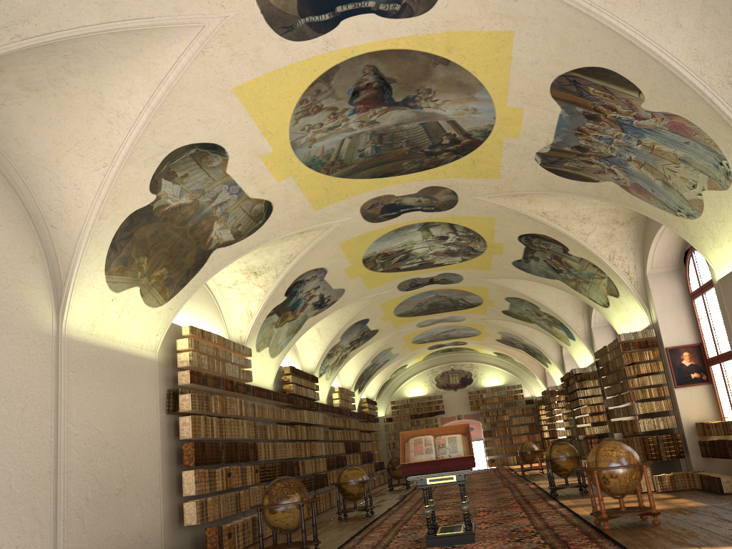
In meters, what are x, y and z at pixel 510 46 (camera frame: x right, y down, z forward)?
(2.14, -3.57, 9.38)

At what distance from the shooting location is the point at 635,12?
26.9 ft

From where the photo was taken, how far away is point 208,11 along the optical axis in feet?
26.3

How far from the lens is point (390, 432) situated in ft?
136

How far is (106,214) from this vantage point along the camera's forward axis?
10.1 metres

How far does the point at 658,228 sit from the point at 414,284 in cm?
1009

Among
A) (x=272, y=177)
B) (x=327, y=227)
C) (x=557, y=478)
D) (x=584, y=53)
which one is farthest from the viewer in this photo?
(x=557, y=478)

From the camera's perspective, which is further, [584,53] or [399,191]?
[399,191]

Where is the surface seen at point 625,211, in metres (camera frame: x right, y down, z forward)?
(6.29, -1.82, 15.33)

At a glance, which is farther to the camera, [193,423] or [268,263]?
[268,263]

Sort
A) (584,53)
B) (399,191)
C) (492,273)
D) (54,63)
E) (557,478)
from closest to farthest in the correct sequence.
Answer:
1. (54,63)
2. (584,53)
3. (399,191)
4. (492,273)
5. (557,478)

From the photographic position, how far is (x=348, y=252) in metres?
18.0

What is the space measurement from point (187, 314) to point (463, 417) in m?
28.9

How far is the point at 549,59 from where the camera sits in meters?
9.50

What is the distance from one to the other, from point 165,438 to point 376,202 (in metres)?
7.13

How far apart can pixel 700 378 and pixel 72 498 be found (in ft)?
45.4

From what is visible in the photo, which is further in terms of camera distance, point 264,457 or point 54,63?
point 264,457

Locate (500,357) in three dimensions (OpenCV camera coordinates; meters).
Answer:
(8.81, 4.61, 41.42)

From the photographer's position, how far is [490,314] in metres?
28.8

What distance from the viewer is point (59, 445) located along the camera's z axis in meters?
9.69

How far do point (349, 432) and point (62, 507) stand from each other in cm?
2078

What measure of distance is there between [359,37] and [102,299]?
6.17 metres

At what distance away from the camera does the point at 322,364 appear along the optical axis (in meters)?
25.8
